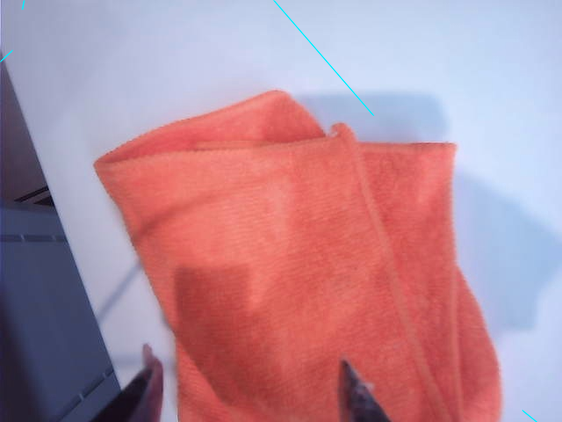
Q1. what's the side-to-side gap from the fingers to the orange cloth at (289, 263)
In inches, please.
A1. right: 0.3 inches

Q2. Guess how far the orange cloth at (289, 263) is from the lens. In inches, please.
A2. 6.8 inches

